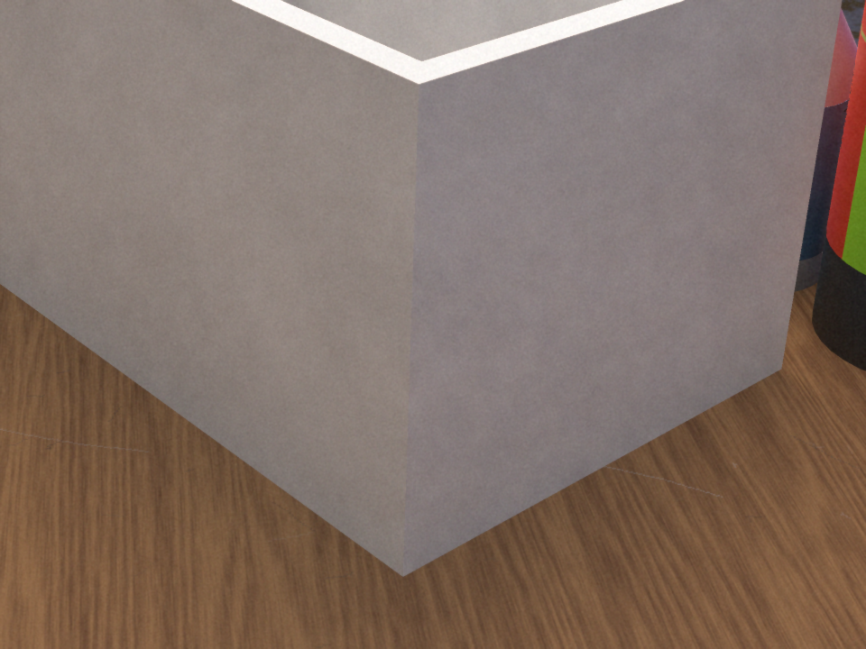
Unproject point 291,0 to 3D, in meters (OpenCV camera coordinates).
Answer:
(-0.067, -0.154, 0.793)

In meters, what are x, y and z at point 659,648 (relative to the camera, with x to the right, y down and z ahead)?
(0.070, 0.100, 0.514)

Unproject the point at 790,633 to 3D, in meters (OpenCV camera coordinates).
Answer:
(0.112, 0.096, 0.522)

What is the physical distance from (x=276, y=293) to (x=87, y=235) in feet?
0.386

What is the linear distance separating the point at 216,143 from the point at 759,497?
0.223 meters

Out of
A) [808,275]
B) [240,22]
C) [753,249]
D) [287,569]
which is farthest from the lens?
[808,275]

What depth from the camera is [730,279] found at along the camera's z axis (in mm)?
606

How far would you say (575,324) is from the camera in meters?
0.550

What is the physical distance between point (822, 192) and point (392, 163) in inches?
11.03

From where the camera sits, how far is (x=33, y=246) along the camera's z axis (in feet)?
2.171

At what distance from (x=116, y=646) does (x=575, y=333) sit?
177 mm

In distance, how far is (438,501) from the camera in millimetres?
537

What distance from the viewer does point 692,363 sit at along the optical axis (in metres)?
0.611

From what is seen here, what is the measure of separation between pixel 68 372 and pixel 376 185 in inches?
8.16

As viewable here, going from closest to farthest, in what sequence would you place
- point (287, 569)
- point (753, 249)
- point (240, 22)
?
1. point (240, 22)
2. point (287, 569)
3. point (753, 249)

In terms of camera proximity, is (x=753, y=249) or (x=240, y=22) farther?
(x=753, y=249)

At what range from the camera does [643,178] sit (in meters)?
0.544

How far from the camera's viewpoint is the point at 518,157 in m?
0.495

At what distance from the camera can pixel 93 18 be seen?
1.872ft

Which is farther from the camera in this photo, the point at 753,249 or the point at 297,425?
the point at 753,249

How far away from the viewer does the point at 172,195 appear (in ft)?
1.868

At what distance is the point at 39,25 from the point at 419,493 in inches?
8.79
